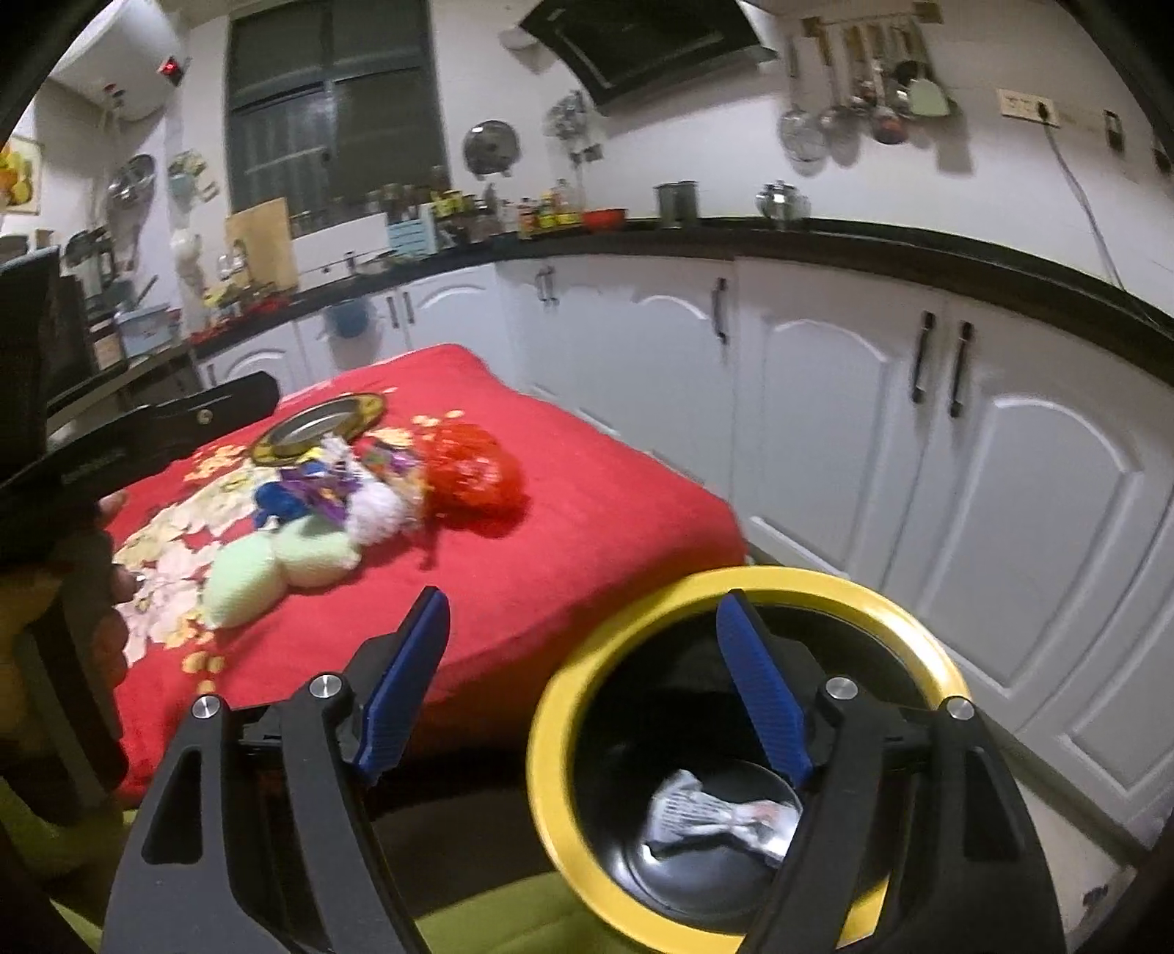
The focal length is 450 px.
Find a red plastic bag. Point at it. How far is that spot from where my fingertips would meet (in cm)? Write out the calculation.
Where the fingertips would meet: at (587, 606), depth ≈ 12.9 cm
Red plastic bag: at (475, 475), depth ≈ 28.8 cm
Forward = object depth - fingertip depth = 28.8 - 12.9 = 15.9 cm
Right of the fingertips ≈ -7.2 cm
Down from the fingertips ≈ -4.1 cm
Straight-line distance = √(forward² + right² + down²) = √(15.9² + (-7.2)² + (-4.1)²) = 17.9 cm
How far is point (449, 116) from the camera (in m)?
1.638
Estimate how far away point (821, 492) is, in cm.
70.7
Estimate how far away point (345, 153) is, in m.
1.569
